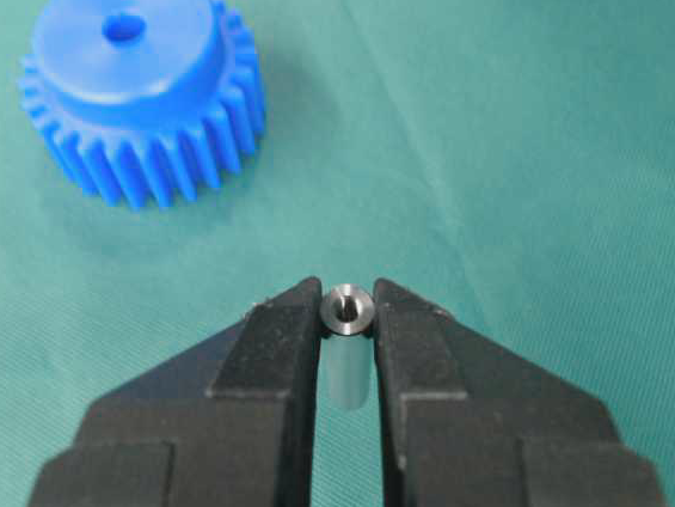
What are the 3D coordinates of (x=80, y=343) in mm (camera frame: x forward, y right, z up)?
(243, -80, -28)

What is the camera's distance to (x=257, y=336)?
11.6 cm

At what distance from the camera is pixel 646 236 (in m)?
0.253

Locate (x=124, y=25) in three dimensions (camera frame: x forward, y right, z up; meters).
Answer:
(0.254, -0.069, 0.074)

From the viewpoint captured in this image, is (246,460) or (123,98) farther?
(123,98)

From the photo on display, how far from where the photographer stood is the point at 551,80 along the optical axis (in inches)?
11.34

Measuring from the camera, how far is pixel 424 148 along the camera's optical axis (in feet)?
0.902

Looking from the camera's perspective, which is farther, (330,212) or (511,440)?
(330,212)

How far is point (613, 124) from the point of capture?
0.276 m

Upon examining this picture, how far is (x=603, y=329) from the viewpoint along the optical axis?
0.237m

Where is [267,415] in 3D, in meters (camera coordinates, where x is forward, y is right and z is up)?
(0.091, -0.008, -0.019)

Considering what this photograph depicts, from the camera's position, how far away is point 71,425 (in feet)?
0.752

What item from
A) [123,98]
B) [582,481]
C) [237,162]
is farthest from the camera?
[237,162]

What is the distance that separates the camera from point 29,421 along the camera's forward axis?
0.756 feet

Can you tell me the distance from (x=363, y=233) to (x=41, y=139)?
12.5cm

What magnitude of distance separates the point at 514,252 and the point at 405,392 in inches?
6.25

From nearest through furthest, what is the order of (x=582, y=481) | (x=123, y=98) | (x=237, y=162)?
(x=582, y=481) < (x=123, y=98) < (x=237, y=162)

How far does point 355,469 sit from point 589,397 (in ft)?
0.439

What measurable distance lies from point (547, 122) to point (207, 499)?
0.230m

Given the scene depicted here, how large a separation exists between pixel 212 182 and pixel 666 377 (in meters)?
0.157

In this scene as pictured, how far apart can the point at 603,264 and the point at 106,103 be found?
163 millimetres

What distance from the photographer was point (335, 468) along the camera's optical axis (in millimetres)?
219

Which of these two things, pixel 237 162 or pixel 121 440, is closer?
pixel 121 440
